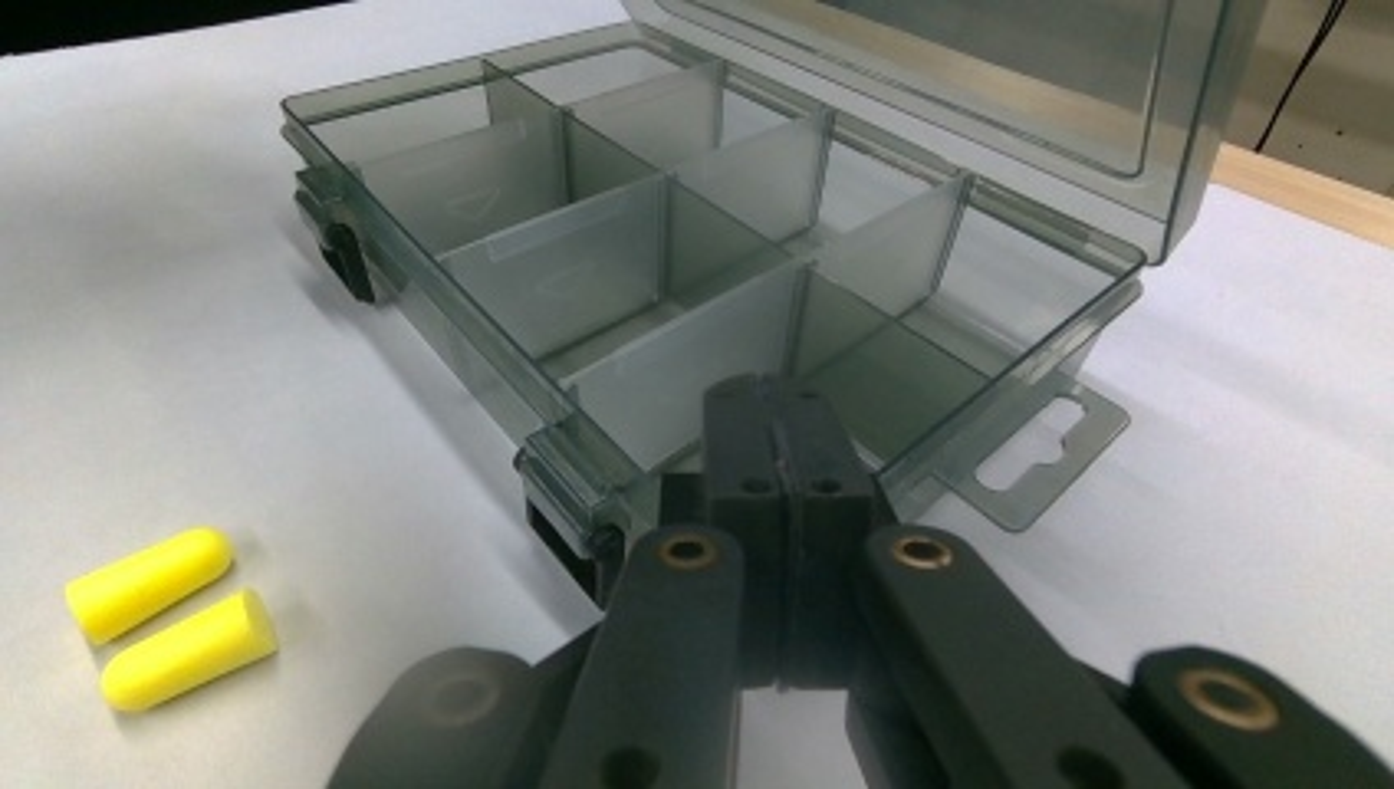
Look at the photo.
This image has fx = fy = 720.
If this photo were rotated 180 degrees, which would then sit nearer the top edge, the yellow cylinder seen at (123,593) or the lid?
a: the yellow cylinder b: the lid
a: the yellow cylinder

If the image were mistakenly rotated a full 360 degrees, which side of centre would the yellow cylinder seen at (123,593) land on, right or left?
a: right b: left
b: left

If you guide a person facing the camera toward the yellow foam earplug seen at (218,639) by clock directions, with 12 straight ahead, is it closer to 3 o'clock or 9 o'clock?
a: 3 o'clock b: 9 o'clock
a: 3 o'clock

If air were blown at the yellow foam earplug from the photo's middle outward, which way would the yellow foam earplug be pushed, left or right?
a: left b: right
a: left

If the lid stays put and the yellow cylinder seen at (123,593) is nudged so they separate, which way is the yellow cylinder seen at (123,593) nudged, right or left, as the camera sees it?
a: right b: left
b: left

